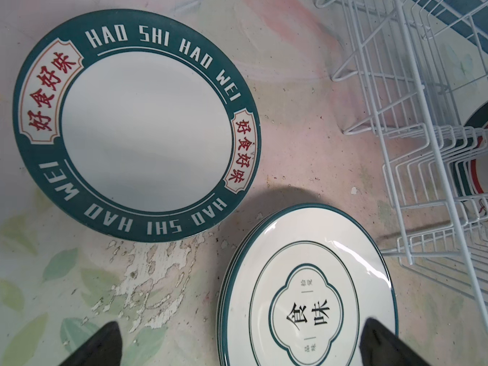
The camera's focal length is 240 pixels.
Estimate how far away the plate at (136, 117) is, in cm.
18.6
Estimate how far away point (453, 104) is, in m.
0.47
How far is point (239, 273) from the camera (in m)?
0.21
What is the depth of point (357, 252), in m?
0.26
